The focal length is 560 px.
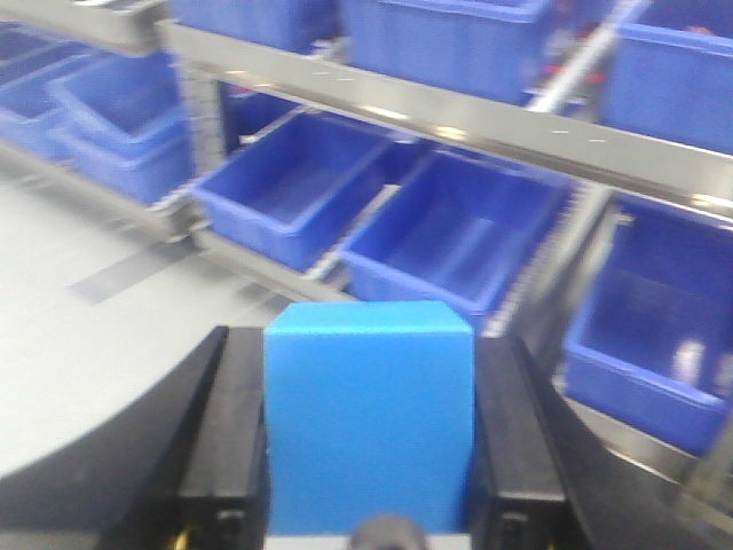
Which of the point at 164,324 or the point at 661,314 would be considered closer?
the point at 661,314

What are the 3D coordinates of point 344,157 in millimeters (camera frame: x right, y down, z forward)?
(-21, -267, 1623)

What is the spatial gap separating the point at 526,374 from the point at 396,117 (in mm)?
918

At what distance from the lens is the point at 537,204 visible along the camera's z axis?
53.66 inches

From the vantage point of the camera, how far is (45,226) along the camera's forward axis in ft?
6.770

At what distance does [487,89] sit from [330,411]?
84.6 cm

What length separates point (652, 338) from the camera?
1.177 metres

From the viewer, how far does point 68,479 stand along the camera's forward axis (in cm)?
6.8

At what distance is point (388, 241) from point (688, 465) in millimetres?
732

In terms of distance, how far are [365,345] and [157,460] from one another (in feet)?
0.120

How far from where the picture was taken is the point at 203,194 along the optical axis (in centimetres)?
142.8

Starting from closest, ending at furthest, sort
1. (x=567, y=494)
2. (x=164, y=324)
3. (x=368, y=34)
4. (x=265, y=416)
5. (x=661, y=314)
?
1. (x=567, y=494)
2. (x=265, y=416)
3. (x=368, y=34)
4. (x=661, y=314)
5. (x=164, y=324)

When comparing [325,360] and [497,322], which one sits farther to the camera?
[497,322]

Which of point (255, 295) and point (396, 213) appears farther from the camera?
point (255, 295)

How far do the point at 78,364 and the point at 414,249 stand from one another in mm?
950

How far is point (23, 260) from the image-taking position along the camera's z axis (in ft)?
6.214

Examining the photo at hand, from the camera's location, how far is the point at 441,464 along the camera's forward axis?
9.9 cm

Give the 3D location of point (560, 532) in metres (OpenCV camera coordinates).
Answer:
(0.028, 0.037, 0.075)

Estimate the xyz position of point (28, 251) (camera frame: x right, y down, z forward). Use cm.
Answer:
(-109.5, 0.3, 193.8)

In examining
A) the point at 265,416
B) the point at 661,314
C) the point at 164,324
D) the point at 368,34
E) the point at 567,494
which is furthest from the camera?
the point at 164,324

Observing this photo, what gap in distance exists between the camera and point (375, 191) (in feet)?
4.989

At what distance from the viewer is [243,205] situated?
152.0 centimetres

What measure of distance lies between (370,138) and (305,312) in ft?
4.820
